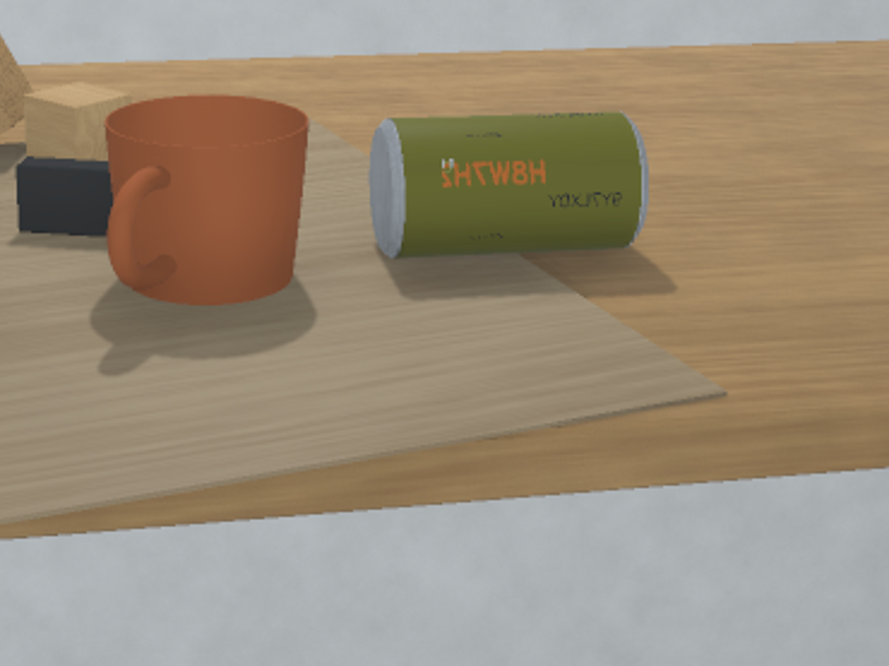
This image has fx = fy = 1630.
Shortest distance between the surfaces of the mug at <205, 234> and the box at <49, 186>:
19 millimeters
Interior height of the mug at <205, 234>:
72 millimeters
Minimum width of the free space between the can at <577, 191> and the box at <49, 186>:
111 millimeters
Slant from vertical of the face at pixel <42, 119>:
0 deg
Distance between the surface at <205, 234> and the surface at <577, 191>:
176 millimeters
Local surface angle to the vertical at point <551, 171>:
26 deg
